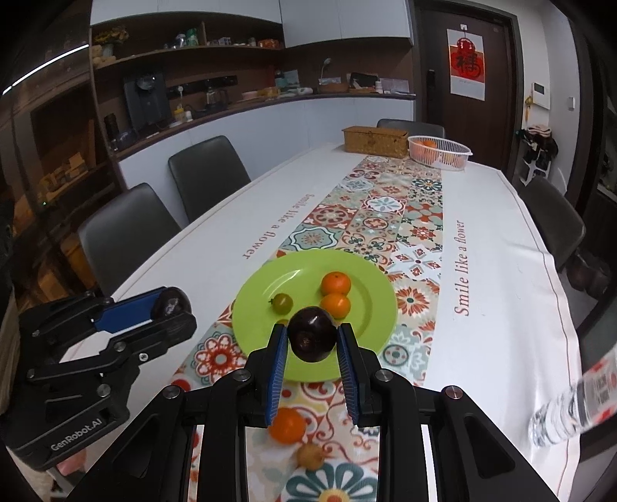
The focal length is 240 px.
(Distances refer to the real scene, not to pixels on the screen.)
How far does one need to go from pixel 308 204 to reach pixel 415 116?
1.559m

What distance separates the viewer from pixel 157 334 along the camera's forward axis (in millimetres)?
99

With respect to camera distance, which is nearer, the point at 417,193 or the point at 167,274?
the point at 167,274

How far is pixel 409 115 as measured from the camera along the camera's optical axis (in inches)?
55.50

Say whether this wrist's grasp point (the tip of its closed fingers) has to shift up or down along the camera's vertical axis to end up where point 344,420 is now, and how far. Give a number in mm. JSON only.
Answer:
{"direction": "down", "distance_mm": 125}

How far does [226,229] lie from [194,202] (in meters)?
0.581

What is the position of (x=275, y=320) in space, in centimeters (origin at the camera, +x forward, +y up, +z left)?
(31.2, -7.4, 5.0)

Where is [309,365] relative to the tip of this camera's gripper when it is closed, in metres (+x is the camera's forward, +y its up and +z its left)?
(0.120, -0.074, 0.004)

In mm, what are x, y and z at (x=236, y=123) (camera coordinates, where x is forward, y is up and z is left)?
(1142, 815, 433)

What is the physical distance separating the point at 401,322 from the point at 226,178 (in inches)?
42.00

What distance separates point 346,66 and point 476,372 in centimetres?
226.2

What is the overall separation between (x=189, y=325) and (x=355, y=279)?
0.863 feet

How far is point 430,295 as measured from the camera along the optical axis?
0.320m

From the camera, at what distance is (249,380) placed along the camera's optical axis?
7.3cm

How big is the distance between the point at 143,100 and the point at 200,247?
3.941ft

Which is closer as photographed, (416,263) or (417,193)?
(416,263)

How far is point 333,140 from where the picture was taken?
180.0cm

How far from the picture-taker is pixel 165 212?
2.562 feet

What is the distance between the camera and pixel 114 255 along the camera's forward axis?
0.631 meters

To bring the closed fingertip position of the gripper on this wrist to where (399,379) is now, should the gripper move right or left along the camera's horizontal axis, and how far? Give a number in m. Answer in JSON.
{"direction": "right", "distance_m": 0.029}

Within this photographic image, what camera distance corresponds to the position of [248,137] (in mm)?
1249

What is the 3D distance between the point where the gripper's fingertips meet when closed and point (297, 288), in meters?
0.224

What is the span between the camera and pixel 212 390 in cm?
6.6

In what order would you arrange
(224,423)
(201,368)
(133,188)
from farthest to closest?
(133,188), (201,368), (224,423)

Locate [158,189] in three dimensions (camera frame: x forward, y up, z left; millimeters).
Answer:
(852, 339, 679)

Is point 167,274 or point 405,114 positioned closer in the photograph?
point 167,274

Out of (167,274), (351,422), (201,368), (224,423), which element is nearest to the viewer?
(224,423)
